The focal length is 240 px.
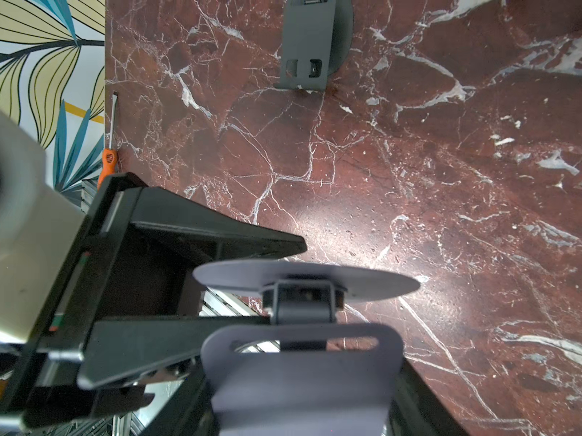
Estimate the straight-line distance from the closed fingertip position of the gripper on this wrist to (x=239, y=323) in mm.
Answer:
27

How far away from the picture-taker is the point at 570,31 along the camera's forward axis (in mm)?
169

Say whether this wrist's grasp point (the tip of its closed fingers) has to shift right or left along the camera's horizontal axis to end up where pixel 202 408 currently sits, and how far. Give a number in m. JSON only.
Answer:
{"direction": "left", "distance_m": 0.030}

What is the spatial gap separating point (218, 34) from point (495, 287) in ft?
1.37

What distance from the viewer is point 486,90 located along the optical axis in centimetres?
19.8

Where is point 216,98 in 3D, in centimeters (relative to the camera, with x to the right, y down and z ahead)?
(-10.2, -15.5, 34.5)

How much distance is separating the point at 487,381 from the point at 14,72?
2.605ft

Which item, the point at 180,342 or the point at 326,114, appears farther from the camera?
the point at 326,114

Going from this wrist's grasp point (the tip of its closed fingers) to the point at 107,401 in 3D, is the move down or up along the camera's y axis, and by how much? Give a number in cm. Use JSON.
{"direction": "down", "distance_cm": 2.3}

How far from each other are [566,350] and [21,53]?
0.82 m

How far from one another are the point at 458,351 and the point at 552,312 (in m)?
0.09

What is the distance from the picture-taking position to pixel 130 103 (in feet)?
1.46

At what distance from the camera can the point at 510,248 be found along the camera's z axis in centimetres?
21.2

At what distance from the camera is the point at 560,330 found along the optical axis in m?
0.20

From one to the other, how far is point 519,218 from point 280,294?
240 millimetres

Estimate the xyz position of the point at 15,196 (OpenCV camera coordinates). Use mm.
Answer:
(-71, -5, 66)

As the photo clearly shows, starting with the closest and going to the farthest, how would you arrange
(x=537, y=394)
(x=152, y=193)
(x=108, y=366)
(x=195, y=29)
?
1. (x=108, y=366)
2. (x=152, y=193)
3. (x=537, y=394)
4. (x=195, y=29)

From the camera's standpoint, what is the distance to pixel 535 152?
191mm

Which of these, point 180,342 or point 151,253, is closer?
point 180,342

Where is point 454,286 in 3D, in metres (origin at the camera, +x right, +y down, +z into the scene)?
(0.165, 0.064, 0.240)

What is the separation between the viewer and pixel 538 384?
221 millimetres

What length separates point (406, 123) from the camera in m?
0.23

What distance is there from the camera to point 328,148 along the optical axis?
0.28m

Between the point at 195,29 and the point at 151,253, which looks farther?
the point at 195,29

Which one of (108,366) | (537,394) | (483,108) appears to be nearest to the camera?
(108,366)

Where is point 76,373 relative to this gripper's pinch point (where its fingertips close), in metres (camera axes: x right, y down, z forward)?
(-0.086, 0.006, 0.002)

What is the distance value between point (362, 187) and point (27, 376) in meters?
0.26
